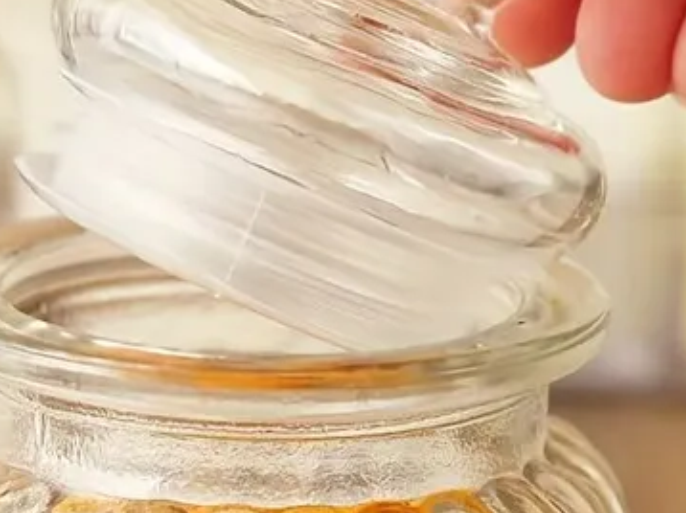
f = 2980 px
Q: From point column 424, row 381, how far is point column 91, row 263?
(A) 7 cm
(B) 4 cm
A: (A)
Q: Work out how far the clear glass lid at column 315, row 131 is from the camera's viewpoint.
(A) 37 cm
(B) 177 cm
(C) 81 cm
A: (A)
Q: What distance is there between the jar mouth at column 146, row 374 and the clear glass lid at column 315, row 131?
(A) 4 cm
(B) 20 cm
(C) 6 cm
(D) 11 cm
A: (A)
